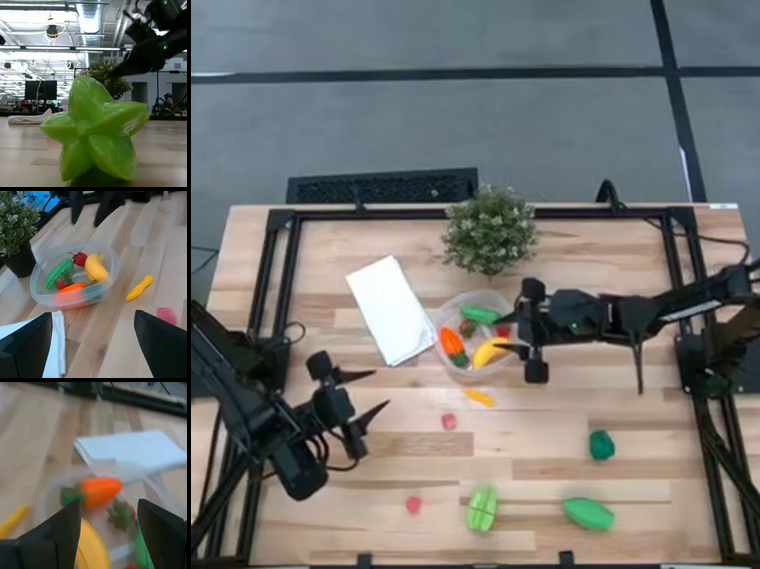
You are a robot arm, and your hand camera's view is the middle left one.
### If I wanted my jaws lined up with the banana near [96, 268], how far would I slide sideways?
Maybe 2.9 centimetres right.

### Where does the carrot near [74, 287] sit laterally compared with the fingertips?
For the carrot near [74, 287]: 1.4 centimetres left.

### Looking at this frame, how far are the fingertips from the strawberry near [80, 258]?
Around 29.6 centimetres to the strawberry near [80, 258].

### In gripper-forward terms, how far away is the carrot near [74, 287] from the tips?
19.4 centimetres along the approach axis.

### Could you estimate how far the banana near [96, 268] is from the camera?
It's 33.8 centimetres away.

